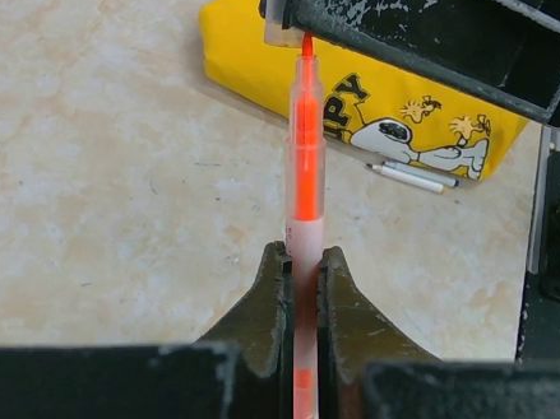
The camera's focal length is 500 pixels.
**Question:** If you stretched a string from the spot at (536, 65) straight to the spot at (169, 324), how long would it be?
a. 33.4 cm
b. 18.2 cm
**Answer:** a

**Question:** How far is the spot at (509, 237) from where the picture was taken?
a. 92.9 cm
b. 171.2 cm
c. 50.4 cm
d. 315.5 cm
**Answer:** c

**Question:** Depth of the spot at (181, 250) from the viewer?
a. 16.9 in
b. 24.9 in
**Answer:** a

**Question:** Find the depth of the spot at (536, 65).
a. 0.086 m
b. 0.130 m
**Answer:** b

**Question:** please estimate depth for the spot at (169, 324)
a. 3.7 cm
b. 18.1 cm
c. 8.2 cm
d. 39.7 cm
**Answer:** d

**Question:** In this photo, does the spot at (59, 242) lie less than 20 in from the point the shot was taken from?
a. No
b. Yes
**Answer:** b

